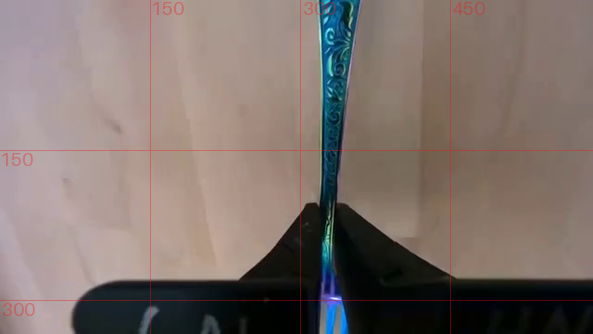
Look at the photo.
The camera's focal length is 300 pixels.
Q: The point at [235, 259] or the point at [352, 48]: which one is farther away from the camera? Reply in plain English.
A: The point at [235, 259] is the farther one.
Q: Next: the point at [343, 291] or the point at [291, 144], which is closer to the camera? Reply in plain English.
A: The closer one is the point at [343, 291].
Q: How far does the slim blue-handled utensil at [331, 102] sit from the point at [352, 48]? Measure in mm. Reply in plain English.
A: Around 18 mm.
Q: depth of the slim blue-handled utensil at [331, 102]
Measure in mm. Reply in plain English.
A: 96 mm or so.
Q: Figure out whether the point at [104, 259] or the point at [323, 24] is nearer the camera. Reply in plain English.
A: The point at [323, 24] is in front.
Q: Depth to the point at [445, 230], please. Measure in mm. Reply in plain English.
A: It's roughly 107 mm from the lens.
